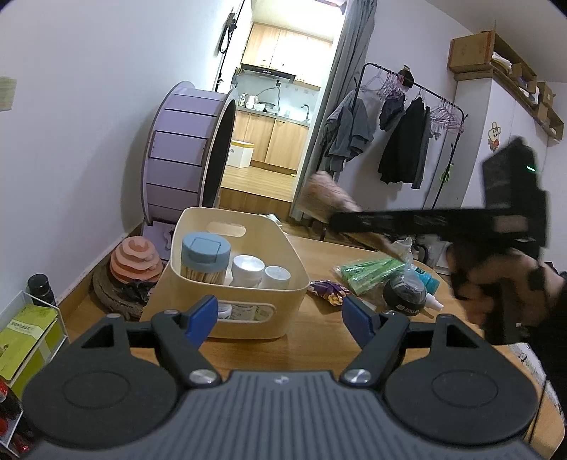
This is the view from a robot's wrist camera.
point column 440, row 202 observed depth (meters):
2.037
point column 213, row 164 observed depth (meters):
1.697
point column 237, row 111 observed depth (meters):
3.286
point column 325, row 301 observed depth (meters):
0.361
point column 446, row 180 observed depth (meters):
1.973
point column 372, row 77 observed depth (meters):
1.710
